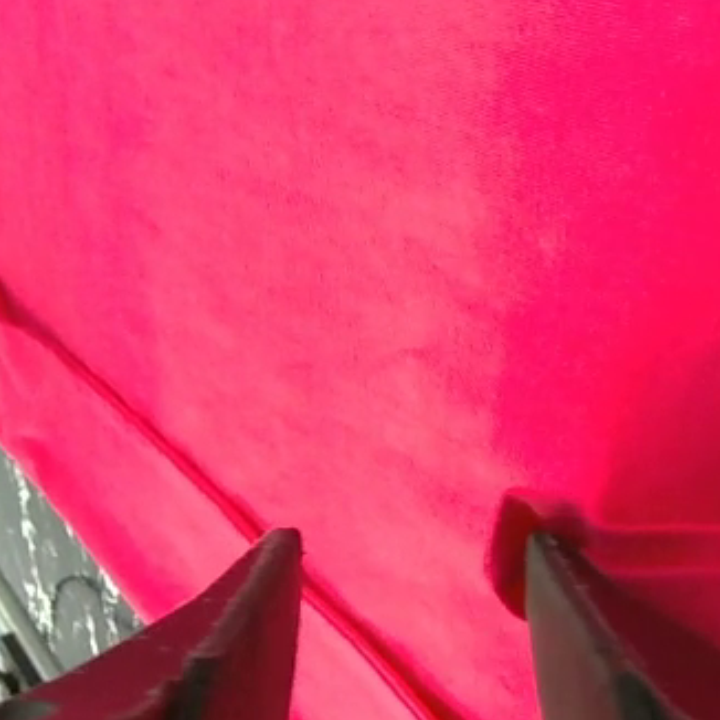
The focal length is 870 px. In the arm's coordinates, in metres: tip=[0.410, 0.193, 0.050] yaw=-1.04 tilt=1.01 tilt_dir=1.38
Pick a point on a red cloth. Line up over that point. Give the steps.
Red cloth: at (681, 215)
Spot straight below the gripper: (535, 504)
Error right in the image ≈ 0.027 m
Error up in the image ≈ 0.055 m
Image right, in the arm's axes = (cos(yaw), sin(yaw)) = (cos(-1.04), sin(-1.04)) = (0.506, -0.862)
Image up, in the arm's axes = (-sin(yaw), cos(yaw)) = (0.862, 0.506)
Move = error right · image right + error up · image up = 0.027 · (0.506, -0.862) + 0.055 · (0.862, 0.506) = (0.061, 0.005) m
New position = tip + move = (0.410, 0.193) + (0.061, 0.005) = (0.471, 0.198) m
Length of the move = √(0.061² + 0.005²) = 0.061 m
Lined up already (within 0.02 m)? 0.061 ≥ 0.02, so no
